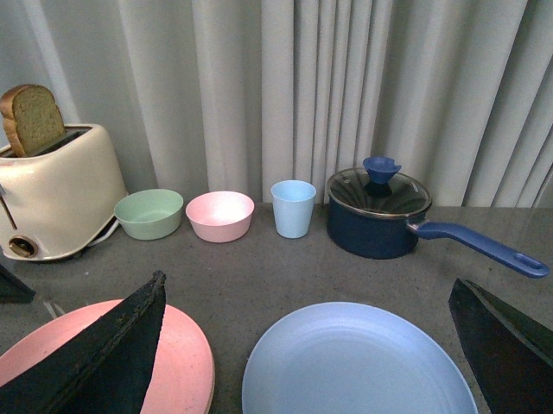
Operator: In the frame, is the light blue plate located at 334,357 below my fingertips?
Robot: yes
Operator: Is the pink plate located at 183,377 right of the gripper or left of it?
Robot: left
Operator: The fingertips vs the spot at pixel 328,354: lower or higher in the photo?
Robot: higher
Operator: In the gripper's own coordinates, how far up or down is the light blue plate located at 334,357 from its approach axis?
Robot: 27.2 cm down
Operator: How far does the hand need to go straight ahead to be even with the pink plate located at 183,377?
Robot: roughly 14.7 cm
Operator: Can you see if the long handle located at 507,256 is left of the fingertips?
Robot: no
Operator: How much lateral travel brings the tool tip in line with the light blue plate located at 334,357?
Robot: 5.8 cm to the right
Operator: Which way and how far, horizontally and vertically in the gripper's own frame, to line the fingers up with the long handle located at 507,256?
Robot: 27.1 cm to the right / 18.5 cm down
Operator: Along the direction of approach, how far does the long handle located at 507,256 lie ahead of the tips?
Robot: roughly 25.5 cm
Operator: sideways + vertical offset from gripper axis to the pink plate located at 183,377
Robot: 10.6 cm to the left / 26.2 cm down
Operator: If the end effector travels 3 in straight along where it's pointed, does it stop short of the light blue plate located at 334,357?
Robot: yes
